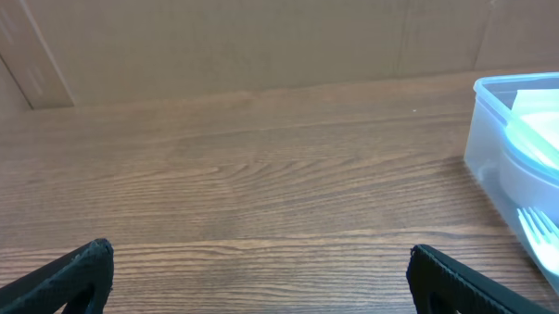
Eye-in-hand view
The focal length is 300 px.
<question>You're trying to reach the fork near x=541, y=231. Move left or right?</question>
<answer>The answer is right.</answer>
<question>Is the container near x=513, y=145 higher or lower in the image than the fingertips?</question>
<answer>The container near x=513, y=145 is higher in the image.</answer>
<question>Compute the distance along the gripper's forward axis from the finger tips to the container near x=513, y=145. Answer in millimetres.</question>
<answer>165 millimetres forward.</answer>
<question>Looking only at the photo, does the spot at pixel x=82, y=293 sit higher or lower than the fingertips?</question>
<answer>The spot at pixel x=82, y=293 is lower in the photo.</answer>
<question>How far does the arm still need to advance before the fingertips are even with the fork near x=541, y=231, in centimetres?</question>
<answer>12.0 centimetres more.</answer>
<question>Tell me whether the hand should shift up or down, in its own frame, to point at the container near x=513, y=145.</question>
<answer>To aim directly at the container near x=513, y=145, the end effector must shift, in its own frame, down.</answer>
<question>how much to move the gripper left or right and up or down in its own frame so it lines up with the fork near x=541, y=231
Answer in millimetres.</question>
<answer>In the tool frame, pointing the fingers straight at the fork near x=541, y=231 calls for a shift of 229 millimetres to the right and 97 millimetres down.</answer>
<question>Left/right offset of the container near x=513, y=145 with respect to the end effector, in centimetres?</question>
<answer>21.9 centimetres to the right to line up with the container near x=513, y=145.</answer>
